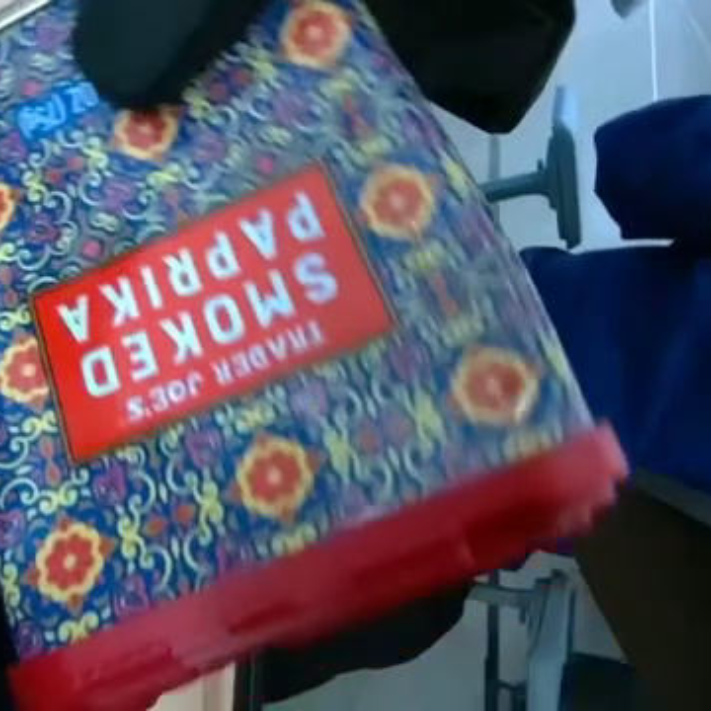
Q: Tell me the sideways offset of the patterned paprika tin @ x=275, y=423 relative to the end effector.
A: Estimate: 0.010m left.
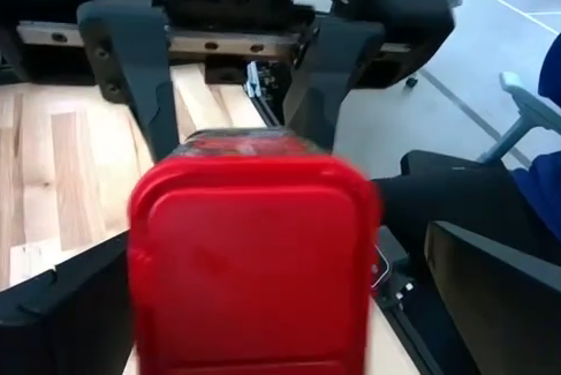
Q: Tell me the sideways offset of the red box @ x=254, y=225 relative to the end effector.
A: Estimate: 0.012m left.
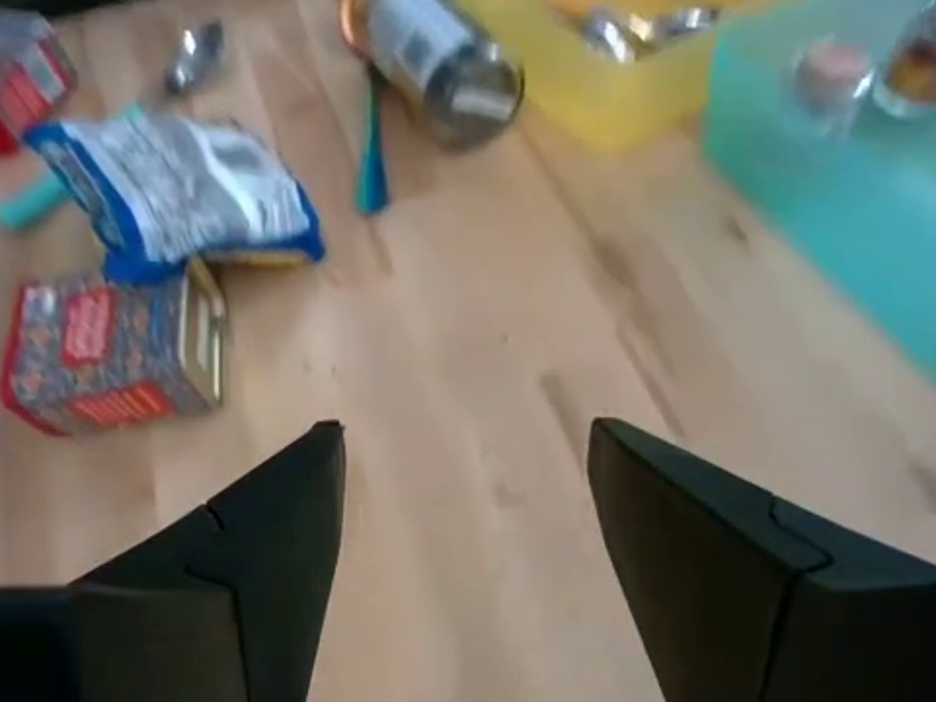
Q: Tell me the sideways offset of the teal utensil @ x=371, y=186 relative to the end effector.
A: Estimate: 0.039m left.
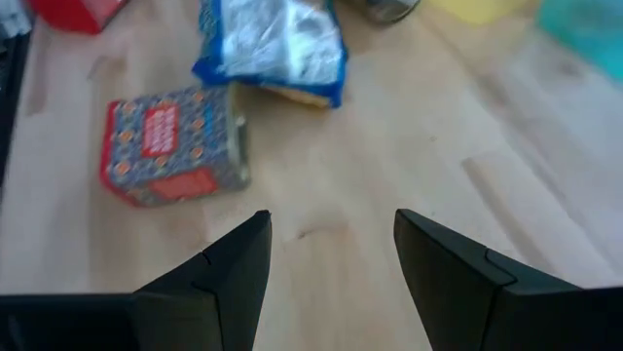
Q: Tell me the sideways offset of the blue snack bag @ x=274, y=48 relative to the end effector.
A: Estimate: 0.038m left.
